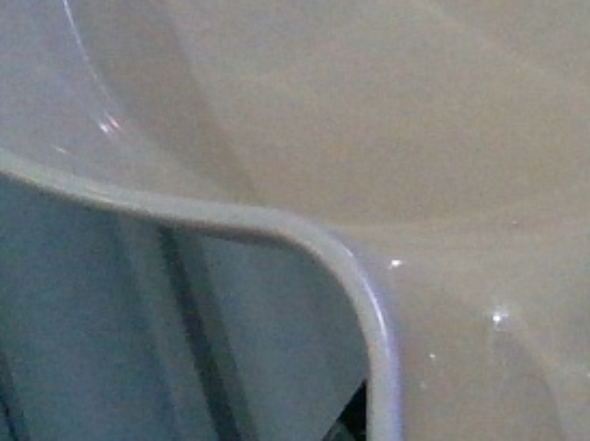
<question>I'd like the distance from the camera to the dustpan at (552, 29). A rough figure will do. Spell it out.</question>
<answer>seventeen centimetres</answer>
<question>closest to cam between the spot at (235, 117) and the spot at (207, 362)?</question>
<answer>the spot at (235, 117)</answer>
<question>I want to know how far the spot at (498, 87) is from the camera. A rough figure will do. Spell it out.</question>
<answer>seventeen centimetres</answer>
<question>Estimate the distance from the camera to the spot at (408, 353). A rough figure will do. Spell it out.</question>
<answer>nine centimetres</answer>
<question>Which is nearer to us in this shot, the spot at (24, 437) or the spot at (520, 289)?</question>
<answer>the spot at (520, 289)</answer>
<question>How far from the camera would you say the spot at (151, 390) is? A rough figure will do. Spell it out.</question>
<answer>sixty-two centimetres</answer>
